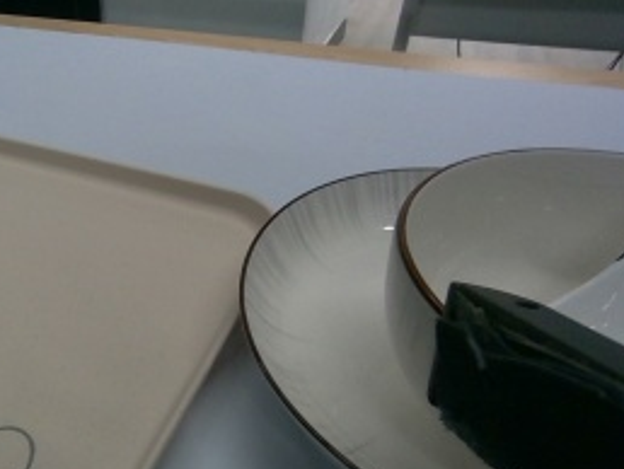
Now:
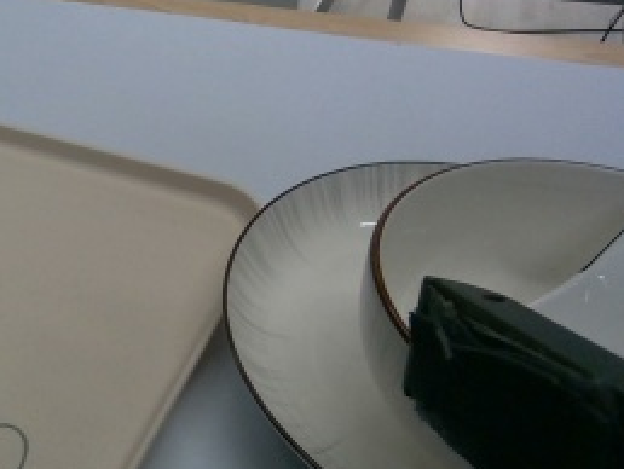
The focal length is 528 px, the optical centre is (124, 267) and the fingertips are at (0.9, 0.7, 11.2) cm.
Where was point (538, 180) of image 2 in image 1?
[561, 170]
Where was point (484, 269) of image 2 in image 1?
[510, 268]
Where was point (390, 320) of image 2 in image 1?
[430, 306]
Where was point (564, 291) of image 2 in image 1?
[596, 283]
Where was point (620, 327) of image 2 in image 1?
out of view
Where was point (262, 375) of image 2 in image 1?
[284, 375]
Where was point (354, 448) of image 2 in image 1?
[385, 449]
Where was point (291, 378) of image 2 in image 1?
[313, 380]
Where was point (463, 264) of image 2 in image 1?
[488, 262]
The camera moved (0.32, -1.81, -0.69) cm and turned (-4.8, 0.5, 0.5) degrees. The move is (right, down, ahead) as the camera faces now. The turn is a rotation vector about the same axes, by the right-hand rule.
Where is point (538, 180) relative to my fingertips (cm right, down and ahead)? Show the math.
Match in image 1: (561, 170)
Lens distortion: small
Without the rotation = (561, 170) rotated by (4.8, -0.5, -0.5) degrees = (561, 120)
Disparity in y = 120 - 180 = -60 px
Pixels from centre = 120 - 267 = -147 px
Depth = (focal length × move down - pixels from centre × move ahead) / disparity = (528 × (-1.81) - (-147) × (-0.69)) / (-60) = (-955.68 - 101.43) / (-60) = -1057.11 / (-60) = 17.6 cm
Right of the camera = (x - centre x) × depth / focal length = (538 - 124) × 17.6 / 528 = 13.8 cm
Down from the camera = (y - centre y) × depth / focal length = (180 - 267) × 17.6 / 528 = -2.9 cm
Offset = (right, down, depth) - fingertips = (13.8, -2.9, 17.6) - (0.9, 0.7, 11.2) = (12.9, -3.6, 6.4) cm
Between the fingers? no
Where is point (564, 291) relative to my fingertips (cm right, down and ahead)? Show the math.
Match in image 1: (596, 283)
Lens distortion: small
Without the rotation = (596, 283) rotated by (4.8, -0.5, -0.5) degrees = (588, 235)
Disparity in y = 235 - 291 = -56 px
Pixels from centre = 235 - 267 = -32 px
Depth = (focal length × move down - pixels from centre × move ahead) / disparity = (528 × (-1.81) - (-32) × (-0.69)) / (-56) = (-955.68 - 22.08) / (-56) = -977.76 / (-56) = 17.5 cm
Right of the camera ≈ 14.8 cm
Down from the camera ≈ 0.8 cm
Offset = (right, down, depth) - fingertips = (14.8, 0.8, 17.5) - (0.9, 0.7, 11.2) = (13.9, 0.1, 6.3) cm
Between the fingers? no
